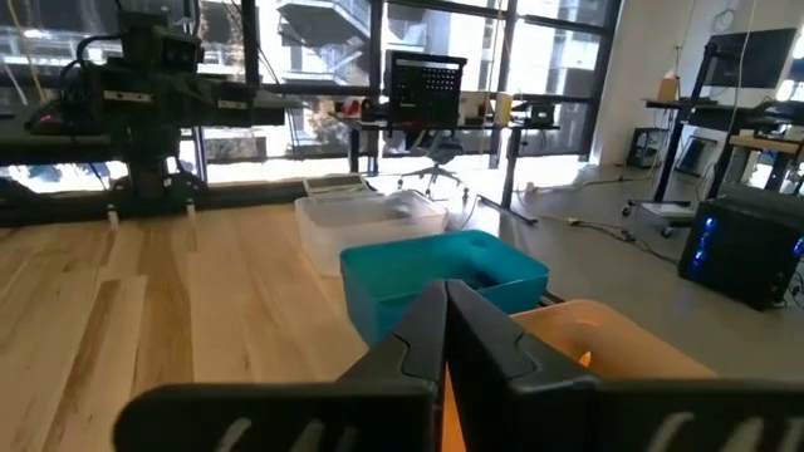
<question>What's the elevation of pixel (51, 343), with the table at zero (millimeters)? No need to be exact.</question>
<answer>0 mm</answer>
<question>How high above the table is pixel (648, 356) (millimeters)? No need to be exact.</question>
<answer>57 mm</answer>
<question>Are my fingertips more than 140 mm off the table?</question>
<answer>yes</answer>
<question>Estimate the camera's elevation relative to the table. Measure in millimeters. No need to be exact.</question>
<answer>249 mm</answer>
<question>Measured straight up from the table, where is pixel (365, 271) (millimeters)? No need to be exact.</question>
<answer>45 mm</answer>
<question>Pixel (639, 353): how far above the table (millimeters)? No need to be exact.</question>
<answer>56 mm</answer>
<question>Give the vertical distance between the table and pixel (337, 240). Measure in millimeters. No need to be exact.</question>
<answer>55 mm</answer>
